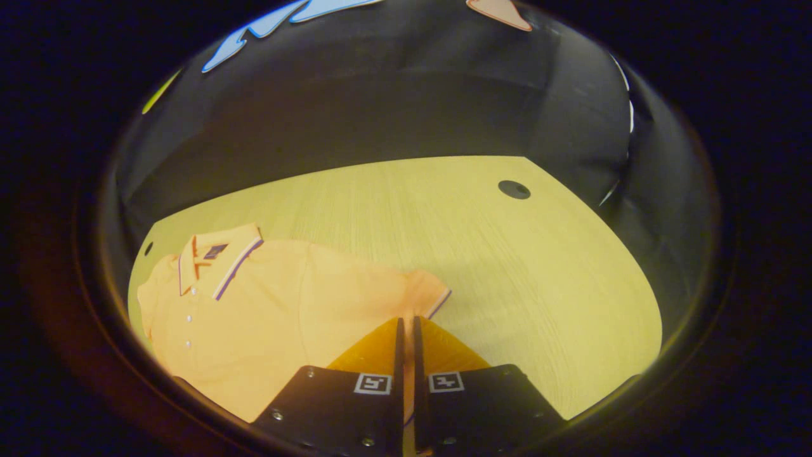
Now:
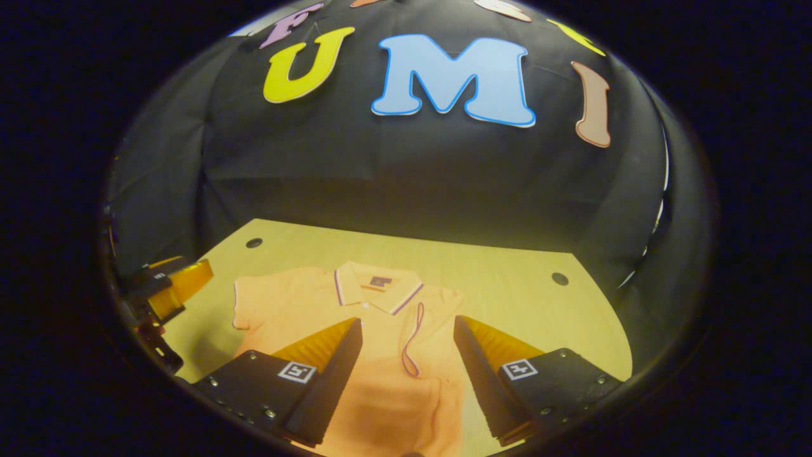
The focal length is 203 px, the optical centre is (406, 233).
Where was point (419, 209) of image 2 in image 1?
[261, 137]
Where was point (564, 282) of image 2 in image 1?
[523, 193]
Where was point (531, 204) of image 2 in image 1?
[427, 82]
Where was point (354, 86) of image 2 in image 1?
out of view
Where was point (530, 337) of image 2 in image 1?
[466, 321]
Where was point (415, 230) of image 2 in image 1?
[269, 167]
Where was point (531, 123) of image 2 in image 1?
out of view
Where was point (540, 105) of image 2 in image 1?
out of view
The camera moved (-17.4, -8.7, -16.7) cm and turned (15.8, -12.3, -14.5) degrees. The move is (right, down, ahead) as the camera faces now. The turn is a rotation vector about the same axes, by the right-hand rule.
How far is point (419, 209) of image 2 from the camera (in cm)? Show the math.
Match in image 1: (261, 137)
Lens distortion: too large to triangulate
Depth by eye ≈ 49.8 cm
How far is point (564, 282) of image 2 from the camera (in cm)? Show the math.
Match in image 1: (523, 193)
Lens distortion: too large to triangulate
Depth by eye ≈ 39.0 cm
